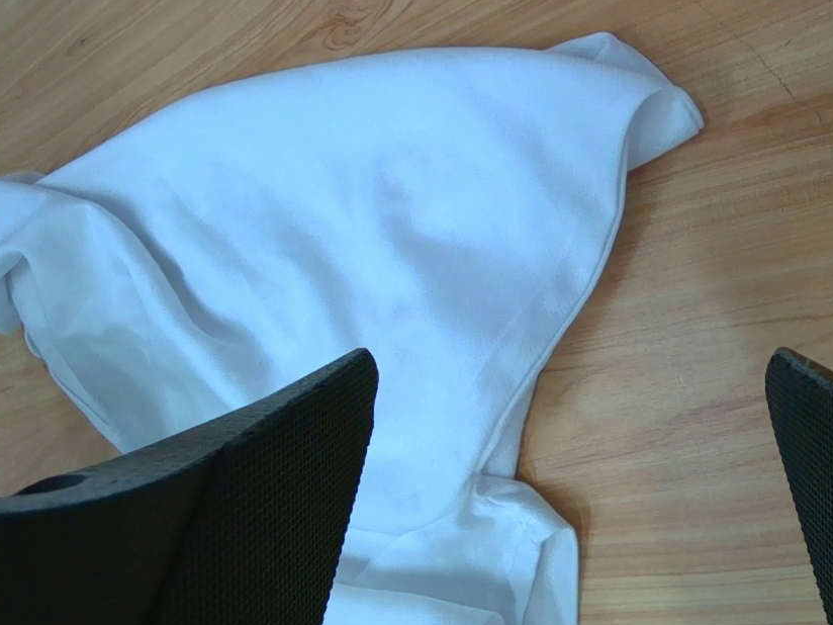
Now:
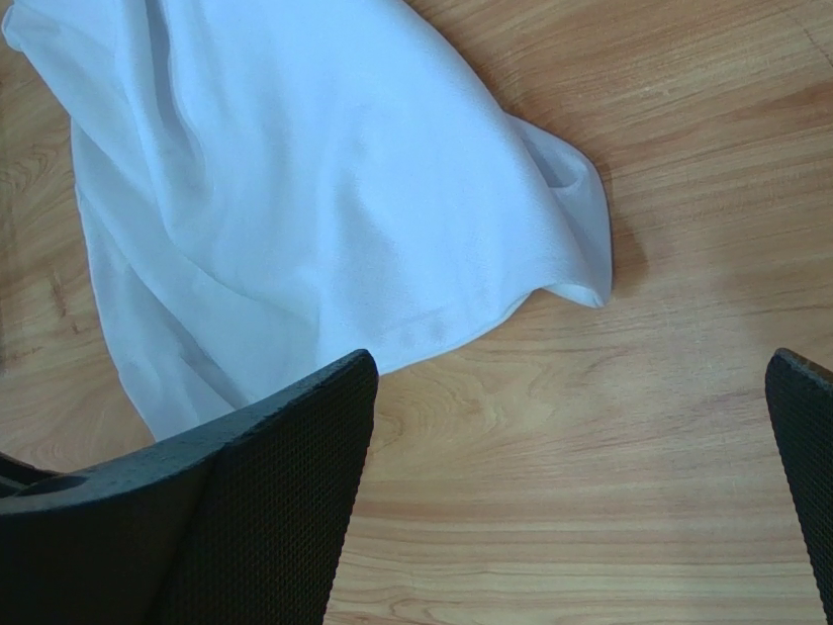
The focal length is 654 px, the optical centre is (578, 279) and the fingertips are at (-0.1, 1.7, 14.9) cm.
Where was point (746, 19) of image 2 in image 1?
[702, 46]
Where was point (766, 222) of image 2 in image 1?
[730, 240]
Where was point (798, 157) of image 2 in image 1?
[756, 176]
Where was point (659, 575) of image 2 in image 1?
[643, 587]
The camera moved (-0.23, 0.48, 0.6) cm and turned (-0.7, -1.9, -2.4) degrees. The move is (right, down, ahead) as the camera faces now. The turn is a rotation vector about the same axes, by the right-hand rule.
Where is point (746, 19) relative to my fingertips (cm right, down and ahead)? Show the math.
Match in image 1: (702, 46)
Lens distortion: small
With the camera's turn undone = (702, 46) rotated by (0.7, 1.9, 2.4) degrees = (735, 41)
Disparity in y = 41 - 19 = 22 px
Pixels from centre = 41 - 279 = -238 px
Depth = (focal length * move down - pixels from centre * move ahead) / disparity = (654 * 0.48 - (-238) * 0.6) / 22 = (313.92 - (-142.8)) / 22 = 456.72 / 22 = 20.8 cm
Right of the camera = (x - centre x) * depth / focal length = (746 - 578) * 20.8 / 654 = 5.3 cm
Down from the camera = (y - centre y) * depth / focal length = (19 - 279) * 20.8 / 654 = -8.3 cm
Offset = (right, down, depth) - fingertips = (5.3, -8.3, 20.8) - (-0.1, 1.7, 14.9) = (5.4, -10.0, 5.9) cm
Between the fingers? no
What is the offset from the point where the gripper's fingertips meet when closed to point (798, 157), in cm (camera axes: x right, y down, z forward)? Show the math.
Match in image 1: (756, 176)
Lens distortion: small
With the camera's turn undone = (756, 176) rotated by (0.7, 1.9, 2.4) degrees = (784, 175)
Disparity in y = 175 - 157 = 18 px
Pixels from centre = 175 - 279 = -104 px
Depth = (focal length * move down - pixels from centre * move ahead) / disparity = (654 * 0.48 - (-104) * 0.6) / 18 = (313.92 - (-62.4)) / 18 = 376.32 / 18 = 20.9 cm
Right of the camera = (x - centre x) * depth / focal length = (798 - 578) * 20.9 / 654 = 7.0 cm
Down from the camera = (y - centre y) * depth / focal length = (157 - 279) * 20.9 / 654 = -3.9 cm
Offset = (right, down, depth) - fingertips = (7.0, -3.9, 20.9) - (-0.1, 1.7, 14.9) = (7.1, -5.6, 6.0) cm
Between the fingers? no
